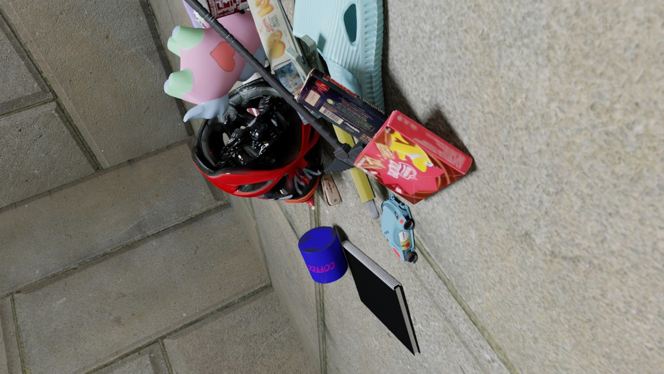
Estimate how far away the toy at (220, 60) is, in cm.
78.5
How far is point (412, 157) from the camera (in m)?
0.496
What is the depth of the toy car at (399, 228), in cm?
66.4
